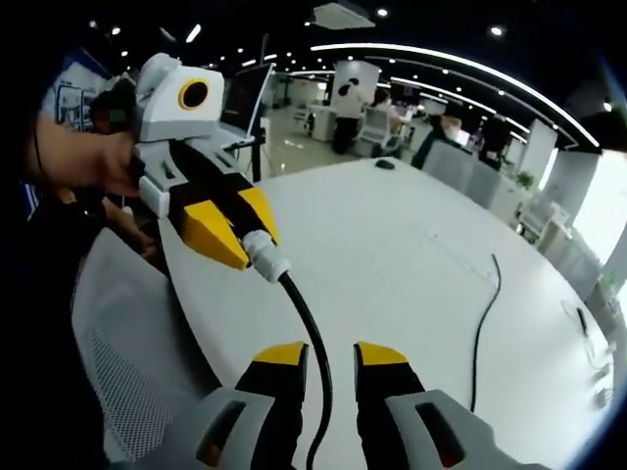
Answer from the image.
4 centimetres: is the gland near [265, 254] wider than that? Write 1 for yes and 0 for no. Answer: 0
